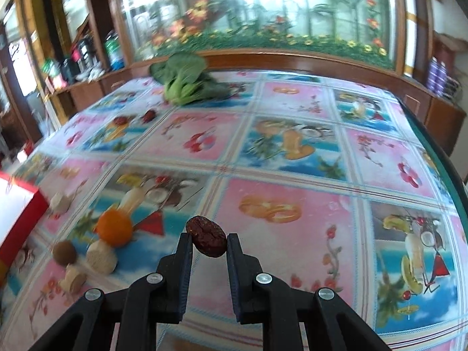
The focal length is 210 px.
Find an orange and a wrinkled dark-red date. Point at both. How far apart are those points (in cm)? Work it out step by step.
Orange: pixel (113, 227), depth: about 15.2 cm
Wrinkled dark-red date: pixel (208, 236), depth: about 12.3 cm
Gap across the image: about 7.7 cm
Depth gap = 15.2 - 12.3 = 2.9 cm
Total distance = sqrt(gap across the image^2 + depth gap^2) = sqrt(7.7^2 + 2.9^2) = 8.2 cm
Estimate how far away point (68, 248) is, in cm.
14.9
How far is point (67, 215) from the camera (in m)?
0.201
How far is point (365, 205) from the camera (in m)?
0.156
